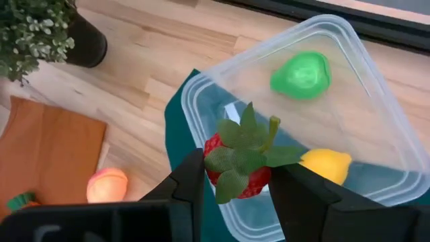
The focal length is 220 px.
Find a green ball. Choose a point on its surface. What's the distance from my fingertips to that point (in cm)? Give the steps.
Where the fingertips would meet: at (234, 159), depth ≈ 10.9 cm
Green ball: at (301, 74), depth ≈ 21.5 cm
Forward = object depth − fingertip depth = 21.5 − 10.9 = 10.6 cm
Right of the fingertips ≈ 7.7 cm
Down from the fingertips ≈ -6.6 cm
Distance = √(forward² + right² + down²) = √(10.6² + 7.7² + (-6.6)²) = 14.7 cm
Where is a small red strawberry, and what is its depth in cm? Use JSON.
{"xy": [238, 176], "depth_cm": 8.7}
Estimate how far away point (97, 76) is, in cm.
35.3
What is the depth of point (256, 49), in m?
0.20
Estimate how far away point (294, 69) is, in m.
0.22
